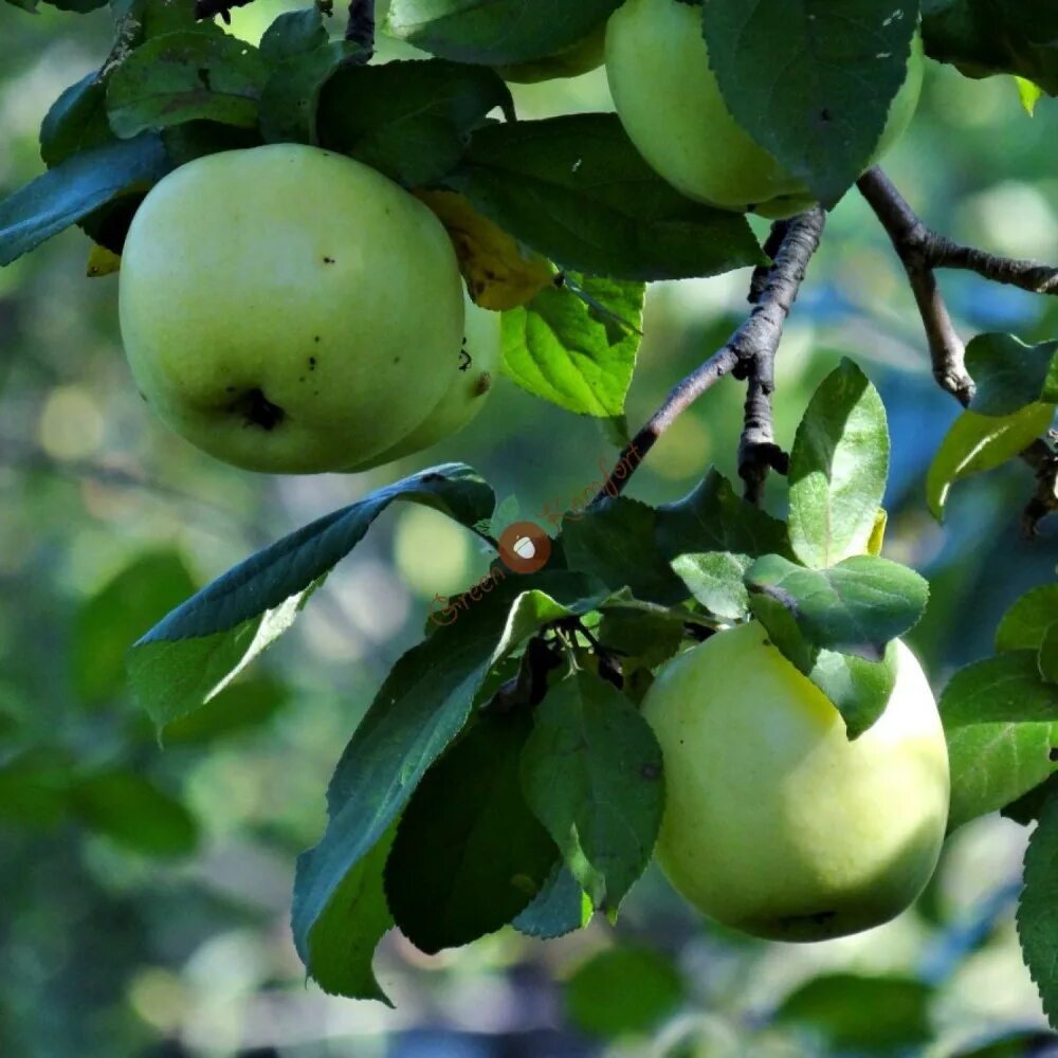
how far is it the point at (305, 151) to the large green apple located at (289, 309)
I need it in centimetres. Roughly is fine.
Somewhere around 3 cm.
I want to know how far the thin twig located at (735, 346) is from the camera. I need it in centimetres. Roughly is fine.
Approximately 60 cm.
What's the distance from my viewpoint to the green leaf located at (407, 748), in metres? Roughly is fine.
Maybe 0.50 m.
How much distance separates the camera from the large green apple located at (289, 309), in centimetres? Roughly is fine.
Estimated at 49 cm.
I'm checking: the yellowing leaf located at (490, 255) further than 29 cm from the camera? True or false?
True.
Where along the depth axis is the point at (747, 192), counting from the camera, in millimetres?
Estimated at 496 mm.
